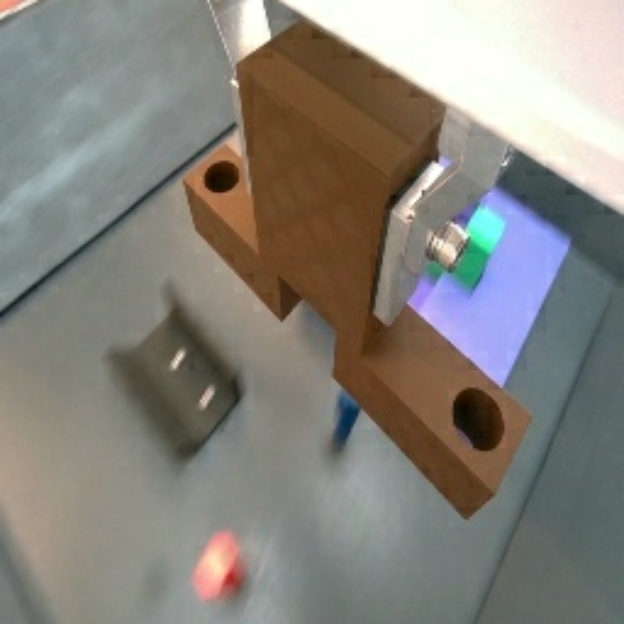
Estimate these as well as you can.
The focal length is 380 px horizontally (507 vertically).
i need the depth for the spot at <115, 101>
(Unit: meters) 0.501m, roughly.
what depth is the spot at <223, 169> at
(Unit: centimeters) Roughly 21.0cm from the viewpoint.
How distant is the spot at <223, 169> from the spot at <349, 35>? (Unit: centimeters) They're about 14.0cm apart.
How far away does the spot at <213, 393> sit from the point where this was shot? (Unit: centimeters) Approximately 41.2cm.
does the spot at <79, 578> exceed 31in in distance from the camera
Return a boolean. false
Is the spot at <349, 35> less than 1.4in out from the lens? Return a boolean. false
